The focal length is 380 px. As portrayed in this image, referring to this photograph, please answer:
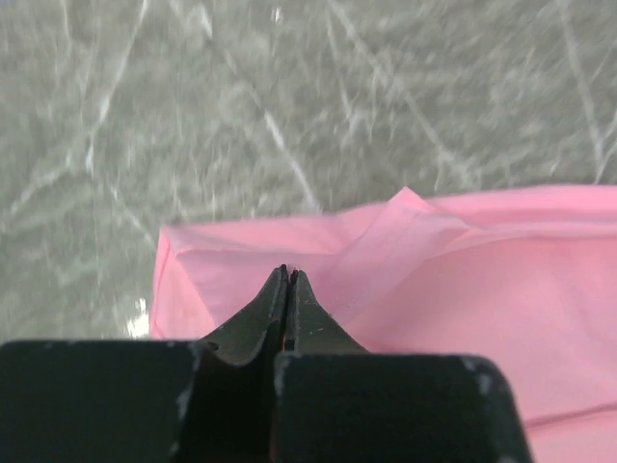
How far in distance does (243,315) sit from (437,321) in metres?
0.217

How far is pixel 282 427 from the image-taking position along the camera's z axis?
0.097 feet

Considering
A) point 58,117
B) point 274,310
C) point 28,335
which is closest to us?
point 274,310

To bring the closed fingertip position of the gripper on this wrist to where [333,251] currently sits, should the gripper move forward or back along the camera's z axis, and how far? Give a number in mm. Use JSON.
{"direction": "forward", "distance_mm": 132}

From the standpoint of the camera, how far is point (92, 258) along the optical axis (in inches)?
10.95

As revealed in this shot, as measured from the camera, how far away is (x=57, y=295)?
0.899ft

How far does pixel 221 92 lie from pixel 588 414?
14.36 inches

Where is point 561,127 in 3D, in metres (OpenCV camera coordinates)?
(0.206, -0.086, 0.303)

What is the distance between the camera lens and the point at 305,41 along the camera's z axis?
1.003 ft

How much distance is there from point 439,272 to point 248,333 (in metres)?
0.226

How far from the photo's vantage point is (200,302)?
26.9 cm

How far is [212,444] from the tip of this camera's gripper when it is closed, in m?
0.106

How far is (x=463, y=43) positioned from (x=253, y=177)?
0.678ft

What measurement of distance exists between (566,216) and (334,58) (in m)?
0.219

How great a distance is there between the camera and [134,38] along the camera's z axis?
0.302m

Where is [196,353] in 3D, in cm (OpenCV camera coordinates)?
(-1.1, 1.2, 3.7)

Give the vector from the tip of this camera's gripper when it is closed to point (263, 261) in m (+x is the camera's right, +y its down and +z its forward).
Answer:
(-0.026, 0.003, 0.127)

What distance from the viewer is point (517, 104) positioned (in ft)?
0.998

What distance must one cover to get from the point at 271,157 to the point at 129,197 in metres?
0.112

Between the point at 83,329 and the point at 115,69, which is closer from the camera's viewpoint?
the point at 83,329

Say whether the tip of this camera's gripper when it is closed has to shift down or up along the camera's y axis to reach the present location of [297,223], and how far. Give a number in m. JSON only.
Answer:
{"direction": "up", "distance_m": 0.026}

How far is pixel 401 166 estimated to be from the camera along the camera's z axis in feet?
0.965

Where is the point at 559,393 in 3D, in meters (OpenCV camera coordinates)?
(0.183, 0.115, 0.271)

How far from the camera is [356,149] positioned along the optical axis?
0.968ft

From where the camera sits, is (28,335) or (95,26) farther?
(95,26)

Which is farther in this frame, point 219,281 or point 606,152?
point 606,152

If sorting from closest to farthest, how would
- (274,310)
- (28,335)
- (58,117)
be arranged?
(274,310) → (28,335) → (58,117)
